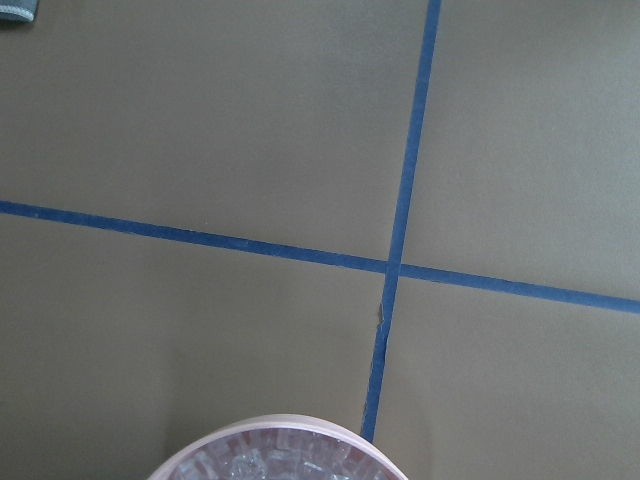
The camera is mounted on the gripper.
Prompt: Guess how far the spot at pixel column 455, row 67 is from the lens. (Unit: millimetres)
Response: Its depth is about 373 mm.

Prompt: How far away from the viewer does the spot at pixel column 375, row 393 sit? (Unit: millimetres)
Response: Roughly 361 mm.

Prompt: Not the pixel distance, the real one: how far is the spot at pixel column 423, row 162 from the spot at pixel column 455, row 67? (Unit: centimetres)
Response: Roughly 8.2 cm.

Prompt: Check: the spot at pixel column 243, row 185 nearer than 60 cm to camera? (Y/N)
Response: Y

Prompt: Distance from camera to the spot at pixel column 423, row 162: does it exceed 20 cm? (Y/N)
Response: Y

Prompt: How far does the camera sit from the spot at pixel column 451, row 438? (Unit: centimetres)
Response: About 35.8 cm from the camera.

